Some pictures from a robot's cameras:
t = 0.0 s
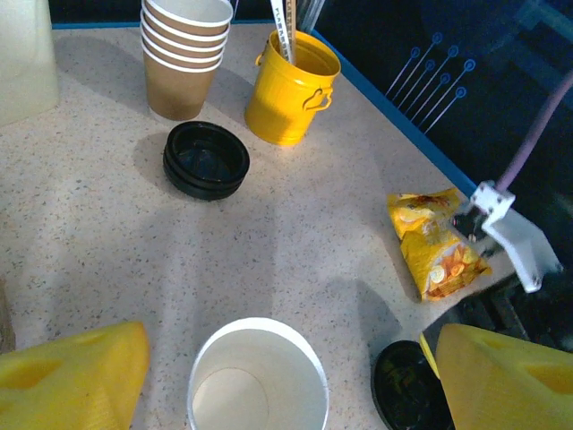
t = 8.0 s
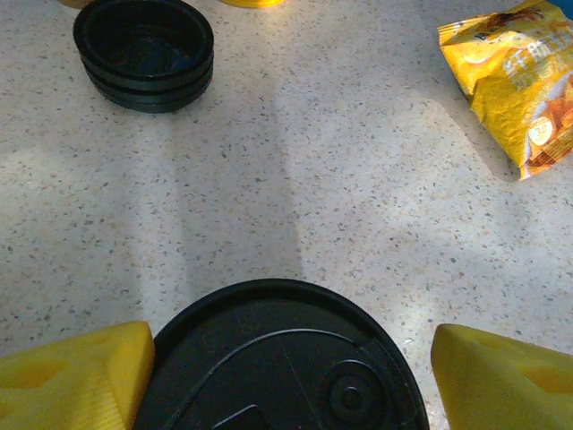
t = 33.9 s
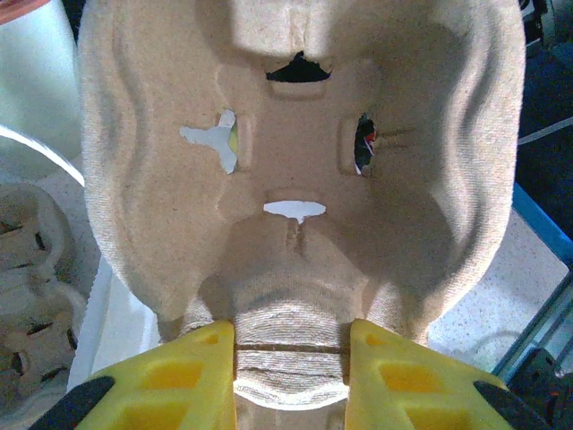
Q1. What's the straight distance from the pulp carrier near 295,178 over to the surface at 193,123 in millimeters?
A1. Roughly 38 millimetres in a straight line.

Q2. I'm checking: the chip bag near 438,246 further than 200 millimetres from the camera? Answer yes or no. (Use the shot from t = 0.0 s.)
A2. yes

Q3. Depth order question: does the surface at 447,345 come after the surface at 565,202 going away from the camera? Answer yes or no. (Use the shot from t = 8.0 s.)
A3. no

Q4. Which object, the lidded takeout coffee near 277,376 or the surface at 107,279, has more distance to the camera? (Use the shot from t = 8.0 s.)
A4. That would be the surface at 107,279.

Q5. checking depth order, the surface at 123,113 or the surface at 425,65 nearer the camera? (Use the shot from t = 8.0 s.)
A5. The surface at 123,113 is nearer.

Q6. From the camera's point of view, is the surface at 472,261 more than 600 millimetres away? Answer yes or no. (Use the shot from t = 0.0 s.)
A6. no

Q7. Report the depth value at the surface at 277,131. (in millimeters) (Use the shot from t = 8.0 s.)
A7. Roughly 265 millimetres from the viewpoint.

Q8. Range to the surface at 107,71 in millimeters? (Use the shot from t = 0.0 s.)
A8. The camera is 448 millimetres from the surface at 107,71.

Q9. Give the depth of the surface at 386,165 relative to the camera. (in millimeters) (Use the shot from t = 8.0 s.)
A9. Depth: 262 millimetres.

